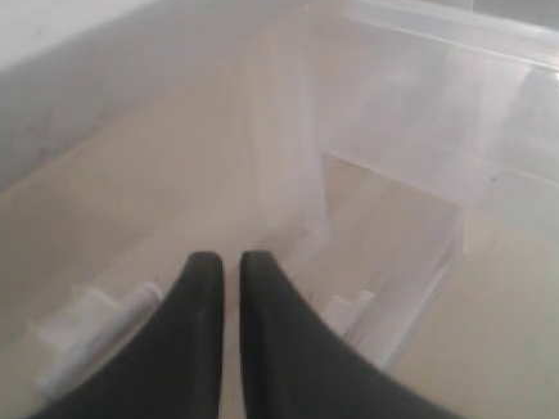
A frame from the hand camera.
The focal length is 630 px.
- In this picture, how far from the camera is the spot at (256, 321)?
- 8.9 centimetres
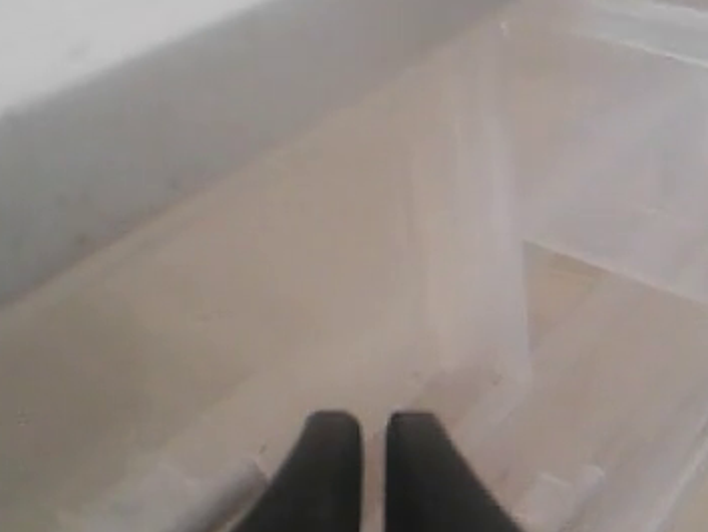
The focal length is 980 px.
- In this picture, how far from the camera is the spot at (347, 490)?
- 9.1 centimetres
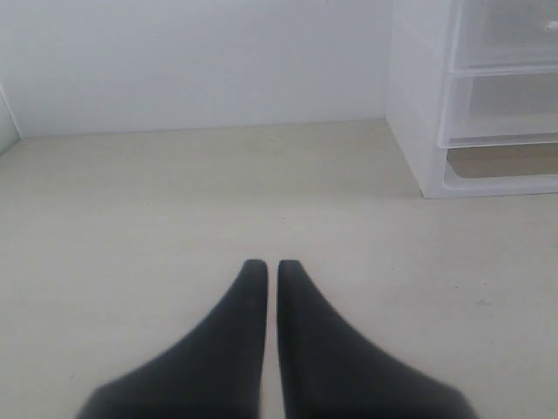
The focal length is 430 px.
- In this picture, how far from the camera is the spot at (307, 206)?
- 43.4 centimetres
